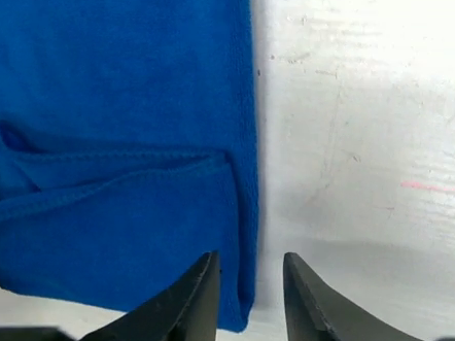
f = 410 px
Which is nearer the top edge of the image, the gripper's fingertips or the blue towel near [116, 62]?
The blue towel near [116, 62] is nearer the top of the image than the gripper's fingertips.
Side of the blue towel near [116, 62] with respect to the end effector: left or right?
It's left for the blue towel near [116, 62].
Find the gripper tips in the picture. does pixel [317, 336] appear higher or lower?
In the picture, pixel [317, 336] appears lower than the gripper tips.
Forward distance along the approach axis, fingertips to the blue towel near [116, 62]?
It's 8.8 cm.
